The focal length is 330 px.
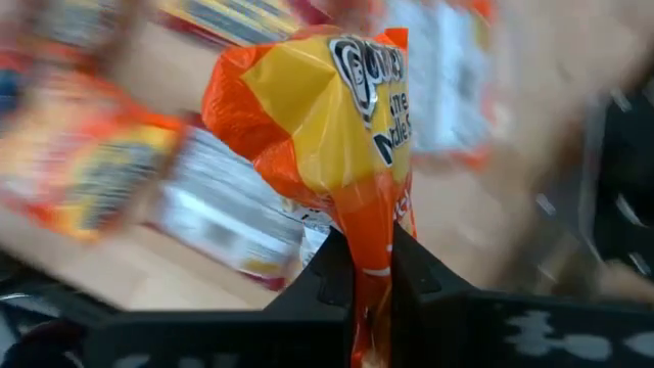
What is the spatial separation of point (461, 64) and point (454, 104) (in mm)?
30

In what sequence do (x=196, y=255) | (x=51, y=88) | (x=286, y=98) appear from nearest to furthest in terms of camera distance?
(x=286, y=98), (x=51, y=88), (x=196, y=255)

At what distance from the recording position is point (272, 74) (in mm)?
71

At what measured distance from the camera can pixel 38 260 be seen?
0.321m

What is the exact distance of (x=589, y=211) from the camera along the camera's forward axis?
0.294m

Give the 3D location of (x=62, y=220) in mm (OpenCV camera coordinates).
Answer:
(-217, 29, 269)

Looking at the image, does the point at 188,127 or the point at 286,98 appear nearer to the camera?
the point at 286,98

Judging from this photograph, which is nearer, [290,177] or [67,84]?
[290,177]

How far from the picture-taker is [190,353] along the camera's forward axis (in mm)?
36

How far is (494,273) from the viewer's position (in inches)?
12.33

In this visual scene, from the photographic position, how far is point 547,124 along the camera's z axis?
30.0 cm

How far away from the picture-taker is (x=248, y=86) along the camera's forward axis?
72 millimetres

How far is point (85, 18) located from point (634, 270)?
1.711ft

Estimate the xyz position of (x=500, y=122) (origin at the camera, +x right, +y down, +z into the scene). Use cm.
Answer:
(15.5, -5.6, 29.5)

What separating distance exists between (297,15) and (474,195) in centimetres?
21.7

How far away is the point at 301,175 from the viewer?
7.3cm

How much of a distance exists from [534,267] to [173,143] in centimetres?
34.7

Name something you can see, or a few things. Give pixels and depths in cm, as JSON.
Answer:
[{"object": "orange packet", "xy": [326, 122], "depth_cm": 7.2}]
